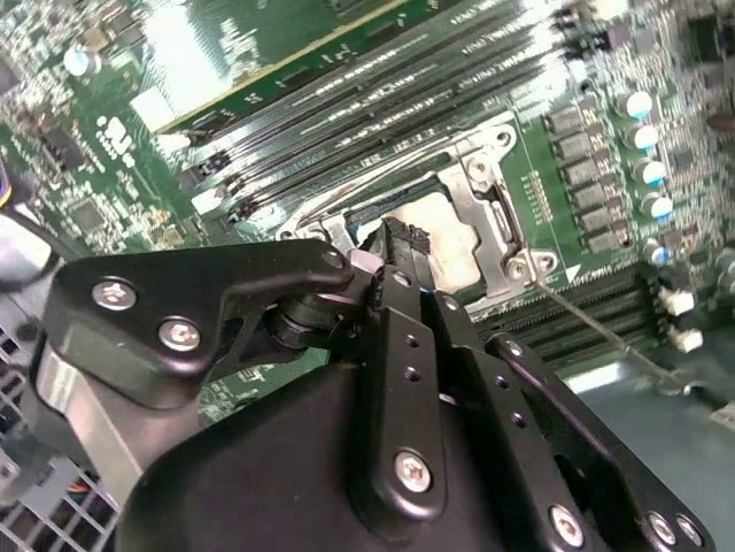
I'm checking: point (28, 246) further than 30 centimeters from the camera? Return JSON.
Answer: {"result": false}
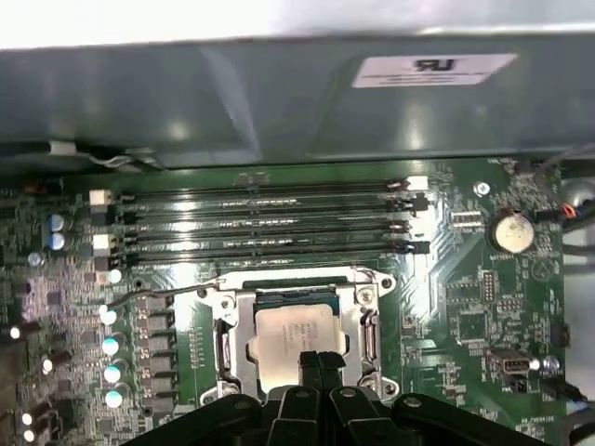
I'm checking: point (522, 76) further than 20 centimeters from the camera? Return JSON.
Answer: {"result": false}
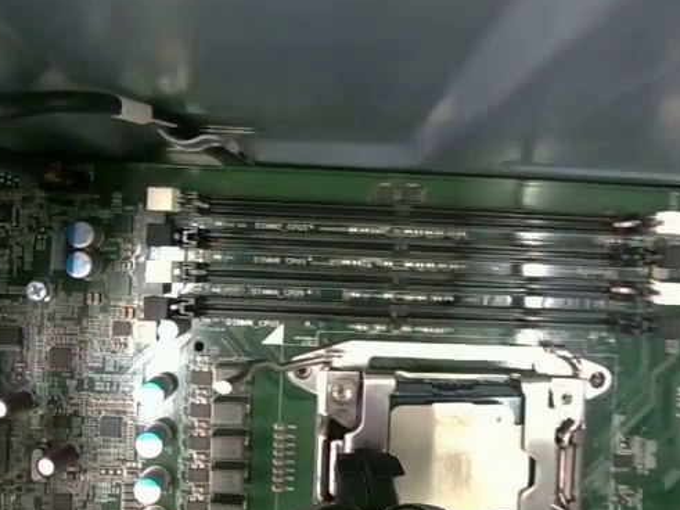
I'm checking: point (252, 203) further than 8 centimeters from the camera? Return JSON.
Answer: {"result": true}
